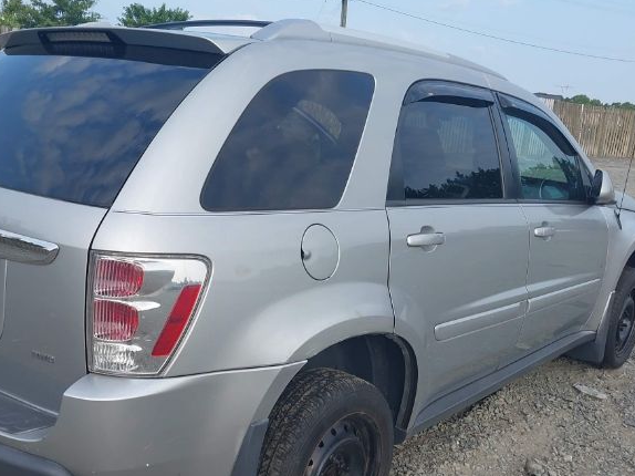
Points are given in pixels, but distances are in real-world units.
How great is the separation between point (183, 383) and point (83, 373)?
28 centimetres

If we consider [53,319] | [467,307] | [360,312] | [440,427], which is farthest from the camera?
[440,427]

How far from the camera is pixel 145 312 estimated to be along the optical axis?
6.40ft

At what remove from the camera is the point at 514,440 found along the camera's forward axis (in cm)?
390

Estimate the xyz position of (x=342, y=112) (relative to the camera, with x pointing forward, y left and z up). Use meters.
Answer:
(2.70, -0.09, 0.45)

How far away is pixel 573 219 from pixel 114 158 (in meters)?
2.83

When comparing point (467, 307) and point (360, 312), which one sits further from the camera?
point (467, 307)

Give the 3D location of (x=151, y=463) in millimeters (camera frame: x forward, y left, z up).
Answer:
(2012, 464, -628)

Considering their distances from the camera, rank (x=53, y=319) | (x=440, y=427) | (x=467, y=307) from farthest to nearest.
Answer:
(x=440, y=427)
(x=467, y=307)
(x=53, y=319)

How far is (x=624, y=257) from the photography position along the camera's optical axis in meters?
4.80

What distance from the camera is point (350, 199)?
2584mm

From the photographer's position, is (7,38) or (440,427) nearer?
(7,38)

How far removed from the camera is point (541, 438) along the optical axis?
3.95m

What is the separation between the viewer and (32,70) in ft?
8.40

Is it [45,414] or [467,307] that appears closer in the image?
[45,414]

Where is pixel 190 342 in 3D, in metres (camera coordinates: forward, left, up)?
(2.01, 0.35, -0.29)

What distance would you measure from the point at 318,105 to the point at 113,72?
708mm

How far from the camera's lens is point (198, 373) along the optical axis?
2036mm

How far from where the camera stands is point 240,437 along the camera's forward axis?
217cm

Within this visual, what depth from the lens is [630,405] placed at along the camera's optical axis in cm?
454

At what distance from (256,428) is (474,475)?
1.66m

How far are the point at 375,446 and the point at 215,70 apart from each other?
4.88 ft

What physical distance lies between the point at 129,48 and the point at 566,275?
8.91ft
